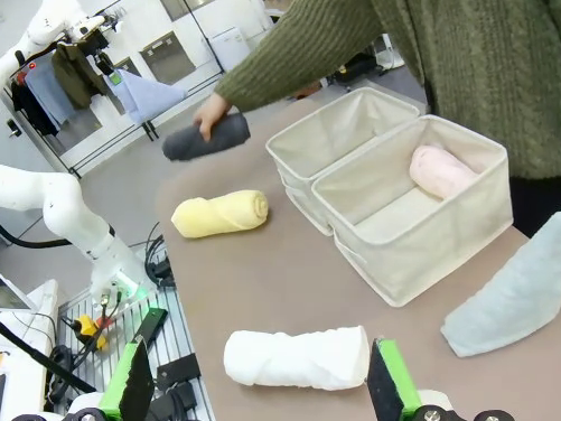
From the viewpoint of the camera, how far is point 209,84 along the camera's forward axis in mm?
4407

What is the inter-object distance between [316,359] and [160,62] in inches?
164.65

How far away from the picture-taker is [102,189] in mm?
3733

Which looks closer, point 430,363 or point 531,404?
point 531,404

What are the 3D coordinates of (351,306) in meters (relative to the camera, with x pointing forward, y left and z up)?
(0.656, -0.119, -0.157)

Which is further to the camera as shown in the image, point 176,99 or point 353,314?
point 176,99

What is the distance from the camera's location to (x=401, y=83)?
302.6 centimetres

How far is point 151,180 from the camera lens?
3.396 meters

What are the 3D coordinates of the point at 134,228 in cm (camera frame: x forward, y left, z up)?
(291.1, 109.0, -13.0)

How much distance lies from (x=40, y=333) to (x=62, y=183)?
49.7cm

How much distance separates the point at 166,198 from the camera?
1.193 meters

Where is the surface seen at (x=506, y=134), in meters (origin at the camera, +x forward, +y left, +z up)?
(0.599, -0.378, 0.131)

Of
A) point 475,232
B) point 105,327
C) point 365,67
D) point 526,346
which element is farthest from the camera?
point 365,67

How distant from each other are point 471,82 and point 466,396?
1.574 feet

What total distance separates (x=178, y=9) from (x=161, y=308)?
3.762m

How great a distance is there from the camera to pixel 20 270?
3.316 meters

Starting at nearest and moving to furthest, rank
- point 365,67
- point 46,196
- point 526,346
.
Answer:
point 526,346
point 46,196
point 365,67

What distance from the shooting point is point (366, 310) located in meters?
0.637

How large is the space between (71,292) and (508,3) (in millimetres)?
3013

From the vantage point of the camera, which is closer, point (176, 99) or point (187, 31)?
point (176, 99)

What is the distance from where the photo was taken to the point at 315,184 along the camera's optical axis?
2.307 ft

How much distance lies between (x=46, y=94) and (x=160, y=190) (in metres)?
3.345

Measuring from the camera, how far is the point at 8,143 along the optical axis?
3.669 m
